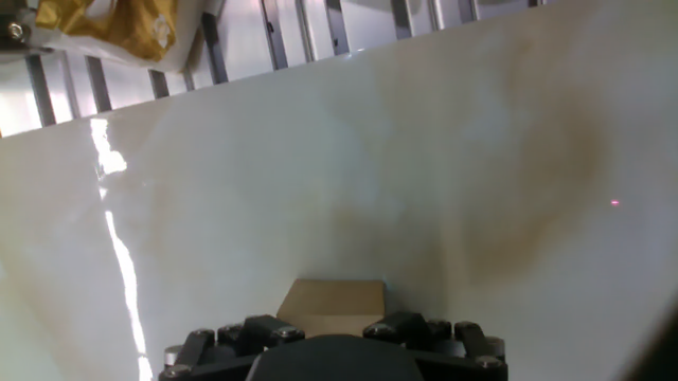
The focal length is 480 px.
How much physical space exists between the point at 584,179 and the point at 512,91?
7.1 cm

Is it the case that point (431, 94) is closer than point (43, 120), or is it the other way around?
point (431, 94)

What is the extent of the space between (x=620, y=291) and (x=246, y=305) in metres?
0.241

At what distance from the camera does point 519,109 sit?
11.69 inches

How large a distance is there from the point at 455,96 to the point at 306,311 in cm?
16.0

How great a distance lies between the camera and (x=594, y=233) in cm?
30.1

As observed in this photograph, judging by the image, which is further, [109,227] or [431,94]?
[109,227]

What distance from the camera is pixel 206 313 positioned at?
32.5 centimetres

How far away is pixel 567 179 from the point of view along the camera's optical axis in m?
0.299

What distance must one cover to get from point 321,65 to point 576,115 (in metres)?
0.161

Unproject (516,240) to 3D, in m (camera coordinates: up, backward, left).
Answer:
(-0.035, -0.305, -0.111)

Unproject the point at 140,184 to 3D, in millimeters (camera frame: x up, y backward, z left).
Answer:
(1, -319, 134)

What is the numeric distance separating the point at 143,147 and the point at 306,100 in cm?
11.3

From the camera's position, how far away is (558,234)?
0.994 feet

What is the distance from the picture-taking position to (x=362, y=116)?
304 mm

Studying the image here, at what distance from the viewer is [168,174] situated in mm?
317

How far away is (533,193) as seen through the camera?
30.1 cm

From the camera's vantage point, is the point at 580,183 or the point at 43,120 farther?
the point at 43,120

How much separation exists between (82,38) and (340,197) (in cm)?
17.4

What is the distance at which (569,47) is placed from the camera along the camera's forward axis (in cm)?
29.1

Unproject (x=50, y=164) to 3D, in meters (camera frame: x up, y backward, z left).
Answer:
(0.014, -0.322, 0.195)
